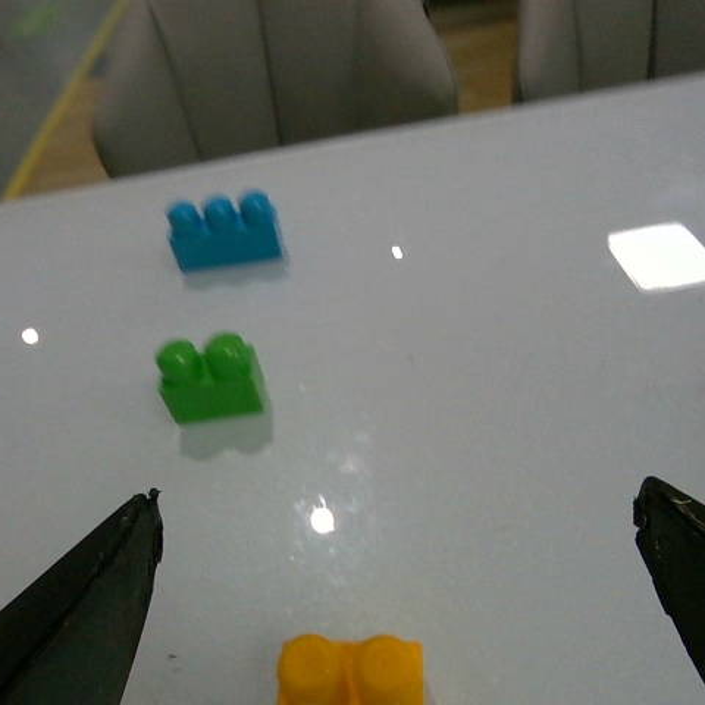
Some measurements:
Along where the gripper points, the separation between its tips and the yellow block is 72 mm.
